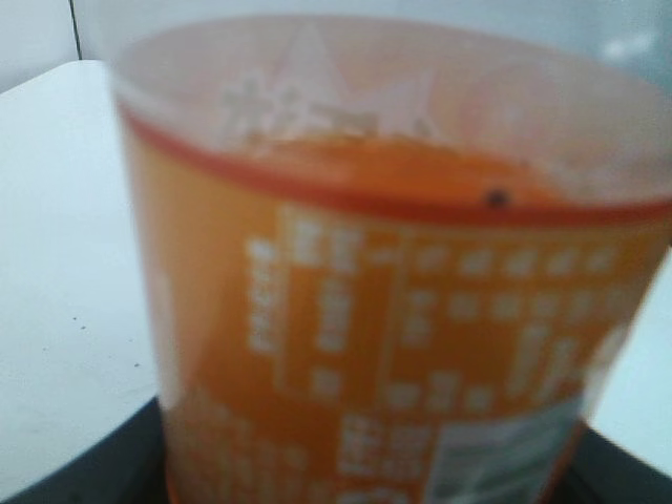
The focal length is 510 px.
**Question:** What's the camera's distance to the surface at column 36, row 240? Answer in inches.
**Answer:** 11.5

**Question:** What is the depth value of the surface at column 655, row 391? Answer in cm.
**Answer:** 23.2

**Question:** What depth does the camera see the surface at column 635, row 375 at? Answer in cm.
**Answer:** 24.0

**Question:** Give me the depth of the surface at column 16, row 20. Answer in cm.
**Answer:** 51.6

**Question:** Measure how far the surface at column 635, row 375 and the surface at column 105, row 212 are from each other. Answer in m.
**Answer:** 0.304

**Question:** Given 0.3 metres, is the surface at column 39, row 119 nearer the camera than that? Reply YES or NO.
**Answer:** NO

